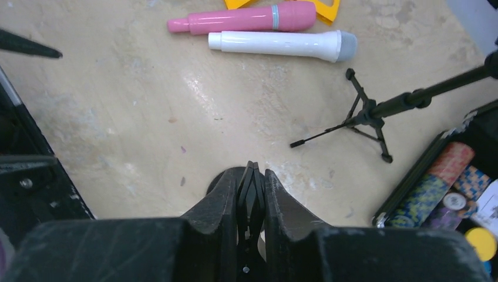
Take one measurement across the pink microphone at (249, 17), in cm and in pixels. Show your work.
True span: about 23.1 cm
Edge pixels: (169, 20), (316, 15)
Span in the image = sqrt((316 - 169)^2 + (20 - 15)^2) = 147 px
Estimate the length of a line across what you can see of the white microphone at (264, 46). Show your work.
True span: about 23.1 cm
Edge pixels: (209, 47), (356, 46)
Span in the image = sqrt((356 - 209)^2 + (47 - 46)^2) = 147 px
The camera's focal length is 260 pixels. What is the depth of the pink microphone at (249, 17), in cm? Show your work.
Distance = focal length * true span / span in the image = 260 * 23.1 / 147 = 40.9 cm
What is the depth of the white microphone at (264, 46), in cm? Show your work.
Distance = focal length * true span / span in the image = 260 * 23.1 / 147 = 40.9 cm
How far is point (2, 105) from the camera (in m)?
0.384
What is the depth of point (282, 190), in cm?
10.8
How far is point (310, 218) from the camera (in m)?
0.079
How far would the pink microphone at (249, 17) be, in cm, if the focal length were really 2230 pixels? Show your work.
Distance = focal length * true span / span in the image = 2230 * 23.1 / 147 = 350.4 cm
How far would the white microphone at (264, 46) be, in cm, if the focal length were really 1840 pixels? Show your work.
Distance = focal length * true span / span in the image = 1840 * 23.1 / 147 = 289.1 cm
